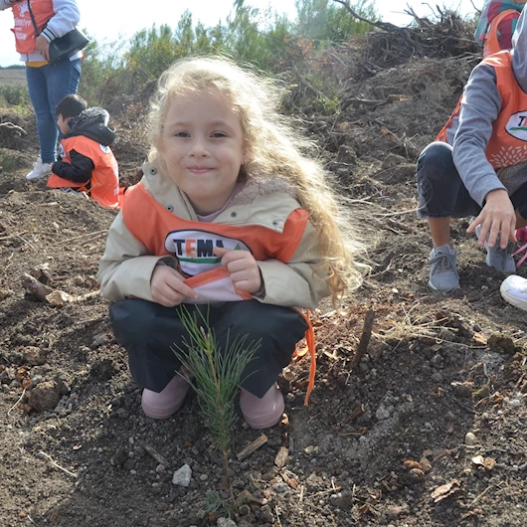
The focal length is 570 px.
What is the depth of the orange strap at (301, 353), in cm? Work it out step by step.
Endpoints: (305, 310), (304, 405)
Real span ≈ 34.6 cm
Apparent span = √((305 − 304)² + (405 − 310)²) = 95 px
Distance from the camera = focal length × real span / apparent span = 570 × 34.6 / 95 = 207.6 cm
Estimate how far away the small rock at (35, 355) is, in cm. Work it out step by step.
Endpoints: (22, 355), (46, 355)
Real span ≈ 10.8 cm
Apparent span = 46 − 22 = 24 px
Distance from the camera = focal length × real span / apparent span = 570 × 10.8 / 24 = 256.5 cm
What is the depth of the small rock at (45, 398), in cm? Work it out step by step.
Endpoints: (27, 396), (60, 396)
Real span ≈ 13.2 cm
Apparent span = 60 − 27 = 33 px
Distance from the camera = focal length × real span / apparent span = 570 × 13.2 / 33 = 228.0 cm
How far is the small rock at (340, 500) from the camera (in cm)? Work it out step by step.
Endpoints: (328, 500), (352, 500)
Real span ≈ 7.3 cm
Apparent span = 352 − 328 = 24 px
Distance from the camera = focal length × real span / apparent span = 570 × 7.3 / 24 = 173.4 cm
